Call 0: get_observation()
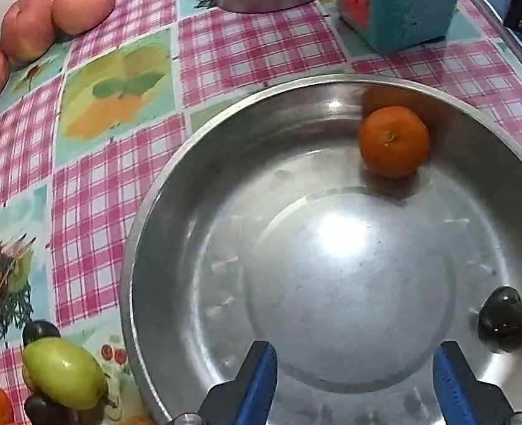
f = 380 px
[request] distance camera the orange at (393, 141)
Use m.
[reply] 0.188 m
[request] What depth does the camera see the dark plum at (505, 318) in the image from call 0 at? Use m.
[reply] 0.151 m
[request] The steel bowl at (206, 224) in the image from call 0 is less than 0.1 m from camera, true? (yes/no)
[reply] no
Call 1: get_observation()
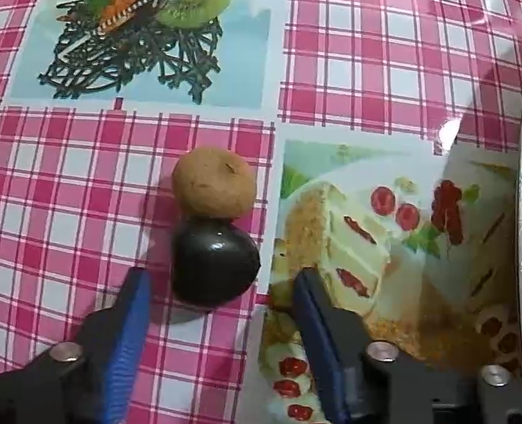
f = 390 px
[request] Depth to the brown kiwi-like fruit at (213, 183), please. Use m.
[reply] 0.114 m
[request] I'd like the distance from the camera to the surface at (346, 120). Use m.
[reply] 0.138 m
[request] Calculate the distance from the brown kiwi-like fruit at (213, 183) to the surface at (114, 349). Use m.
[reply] 0.056 m
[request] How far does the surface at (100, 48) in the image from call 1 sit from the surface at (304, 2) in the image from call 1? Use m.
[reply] 0.088 m
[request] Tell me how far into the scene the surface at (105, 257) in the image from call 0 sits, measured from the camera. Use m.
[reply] 0.237 m
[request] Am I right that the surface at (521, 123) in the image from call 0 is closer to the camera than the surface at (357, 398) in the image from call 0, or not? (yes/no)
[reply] no
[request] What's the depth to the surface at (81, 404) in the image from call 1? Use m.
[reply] 0.066 m
